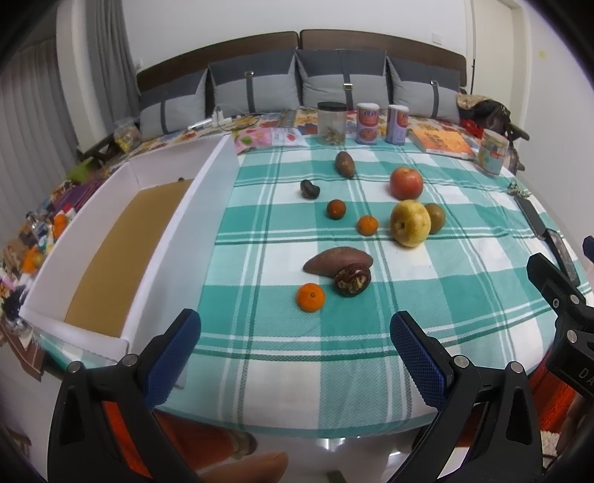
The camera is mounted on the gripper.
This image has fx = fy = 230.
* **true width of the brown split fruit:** 1.7 in.
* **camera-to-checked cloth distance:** 9.7 in.
